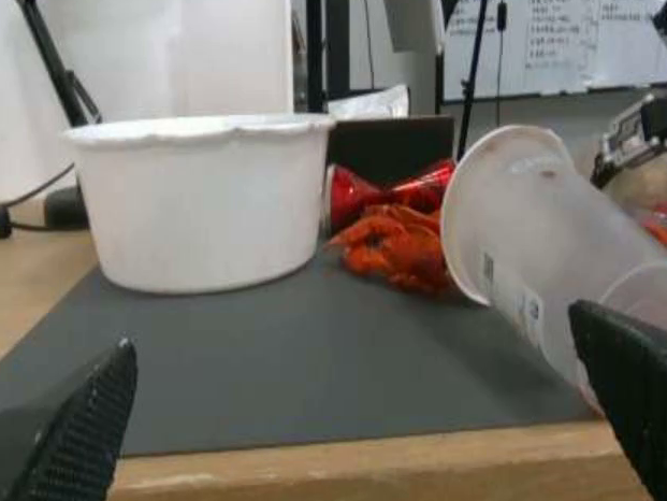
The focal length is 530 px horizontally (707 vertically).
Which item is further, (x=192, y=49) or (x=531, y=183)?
(x=192, y=49)

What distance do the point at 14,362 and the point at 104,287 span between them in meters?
0.119

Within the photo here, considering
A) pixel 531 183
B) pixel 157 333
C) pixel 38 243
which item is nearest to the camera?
pixel 531 183

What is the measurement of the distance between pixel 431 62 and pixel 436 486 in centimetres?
263.1

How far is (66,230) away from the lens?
605mm

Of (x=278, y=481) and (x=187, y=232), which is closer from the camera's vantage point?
(x=278, y=481)

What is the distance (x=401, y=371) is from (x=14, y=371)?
22.0 centimetres

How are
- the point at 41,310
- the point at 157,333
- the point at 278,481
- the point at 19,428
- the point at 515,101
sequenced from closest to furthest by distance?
the point at 19,428
the point at 278,481
the point at 157,333
the point at 41,310
the point at 515,101

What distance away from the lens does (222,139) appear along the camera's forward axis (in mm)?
355

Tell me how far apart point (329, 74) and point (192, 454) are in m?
0.802

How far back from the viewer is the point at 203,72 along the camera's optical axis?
0.768m

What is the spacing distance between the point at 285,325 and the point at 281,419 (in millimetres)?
100

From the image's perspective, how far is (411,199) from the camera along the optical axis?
0.510 metres

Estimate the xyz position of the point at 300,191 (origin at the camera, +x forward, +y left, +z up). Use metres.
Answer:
(0.410, 0.027, 0.034)

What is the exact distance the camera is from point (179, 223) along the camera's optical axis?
14.48 inches

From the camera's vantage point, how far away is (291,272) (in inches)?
16.93

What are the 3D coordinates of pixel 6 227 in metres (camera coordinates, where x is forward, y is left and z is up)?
(0.585, 0.381, 0.020)

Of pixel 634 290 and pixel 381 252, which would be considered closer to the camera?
pixel 634 290

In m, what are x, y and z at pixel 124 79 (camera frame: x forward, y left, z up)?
(0.797, 0.324, 0.197)

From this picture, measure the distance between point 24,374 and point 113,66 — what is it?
0.596 metres

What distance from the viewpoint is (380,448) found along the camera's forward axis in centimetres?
22.0

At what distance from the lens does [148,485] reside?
20.2 centimetres

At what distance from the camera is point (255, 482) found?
0.668 ft
